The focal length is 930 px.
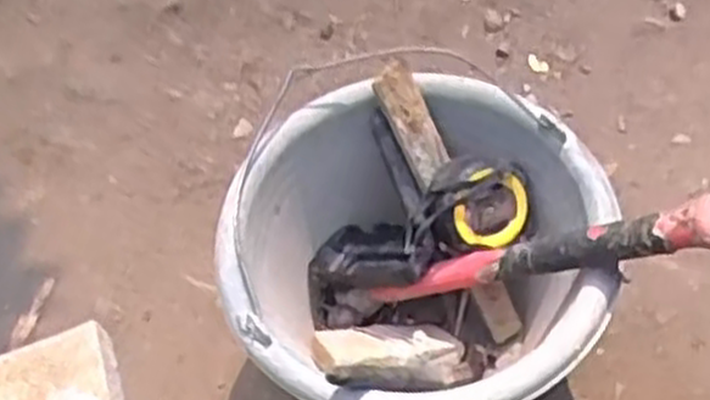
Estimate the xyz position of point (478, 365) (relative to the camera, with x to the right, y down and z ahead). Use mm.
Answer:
(90, 120, 681)

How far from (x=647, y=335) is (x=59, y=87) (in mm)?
568

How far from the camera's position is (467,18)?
0.88 m

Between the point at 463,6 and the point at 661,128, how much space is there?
0.22 meters

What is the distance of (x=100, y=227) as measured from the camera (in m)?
0.81

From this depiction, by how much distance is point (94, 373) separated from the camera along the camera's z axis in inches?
16.89

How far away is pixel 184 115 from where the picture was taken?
849mm

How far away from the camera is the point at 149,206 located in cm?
82.2

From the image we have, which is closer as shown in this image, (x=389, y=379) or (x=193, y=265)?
(x=389, y=379)

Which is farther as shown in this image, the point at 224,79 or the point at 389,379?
the point at 224,79

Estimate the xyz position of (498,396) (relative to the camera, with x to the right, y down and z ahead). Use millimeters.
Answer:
(84, 115, 543)

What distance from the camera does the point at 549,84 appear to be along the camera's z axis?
0.84m

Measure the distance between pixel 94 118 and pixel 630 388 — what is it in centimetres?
52.2

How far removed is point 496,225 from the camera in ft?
2.14

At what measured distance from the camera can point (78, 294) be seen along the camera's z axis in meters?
0.79

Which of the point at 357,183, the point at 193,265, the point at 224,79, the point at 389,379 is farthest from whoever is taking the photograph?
the point at 224,79

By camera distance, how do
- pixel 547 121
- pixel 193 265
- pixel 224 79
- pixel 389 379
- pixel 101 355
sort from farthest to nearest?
pixel 224 79 > pixel 193 265 > pixel 547 121 > pixel 389 379 > pixel 101 355

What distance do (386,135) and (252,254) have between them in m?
0.13

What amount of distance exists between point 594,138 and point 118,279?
42.7 cm

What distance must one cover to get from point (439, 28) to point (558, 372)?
0.41 meters

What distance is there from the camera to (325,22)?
89.3 cm

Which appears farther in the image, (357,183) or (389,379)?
(357,183)

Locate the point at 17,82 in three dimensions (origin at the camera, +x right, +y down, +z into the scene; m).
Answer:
(-0.321, -0.112, 0.882)
